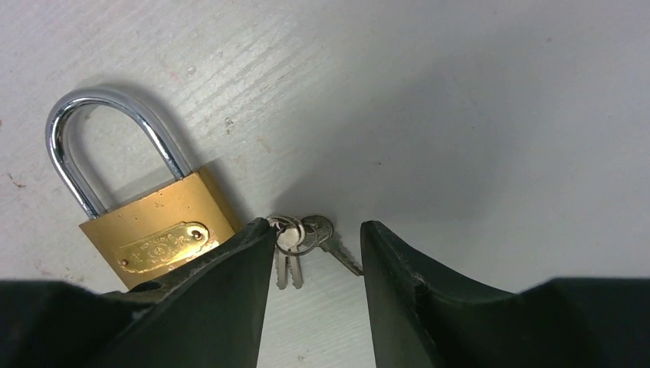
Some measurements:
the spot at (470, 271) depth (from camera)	167 millimeters.
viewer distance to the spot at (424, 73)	134 millimeters.
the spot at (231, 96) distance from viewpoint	141 millimeters.
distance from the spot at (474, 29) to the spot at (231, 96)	101 millimeters.
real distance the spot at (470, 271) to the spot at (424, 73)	100 millimeters.
